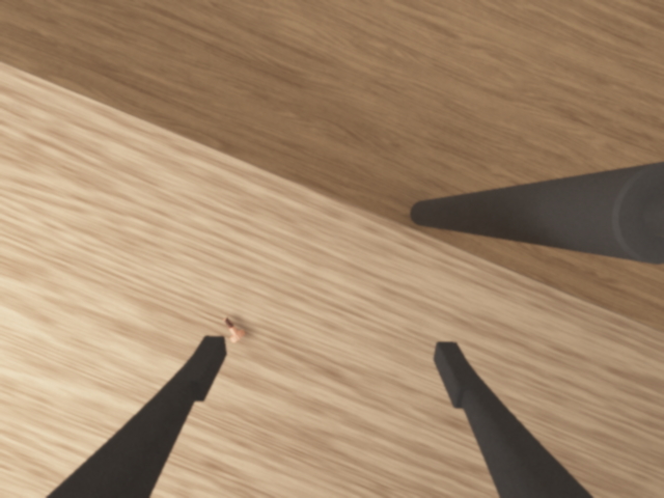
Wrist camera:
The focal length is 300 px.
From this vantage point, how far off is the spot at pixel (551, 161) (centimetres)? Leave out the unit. 101.3
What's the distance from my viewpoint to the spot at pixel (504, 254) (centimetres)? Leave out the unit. 105.6
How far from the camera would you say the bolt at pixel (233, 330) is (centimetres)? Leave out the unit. 29.5
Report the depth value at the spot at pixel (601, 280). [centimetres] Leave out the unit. 105.4
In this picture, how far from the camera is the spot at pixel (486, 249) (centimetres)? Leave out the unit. 105.6
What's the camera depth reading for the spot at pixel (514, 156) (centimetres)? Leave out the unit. 101.5
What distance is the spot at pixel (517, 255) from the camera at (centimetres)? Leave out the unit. 105.4
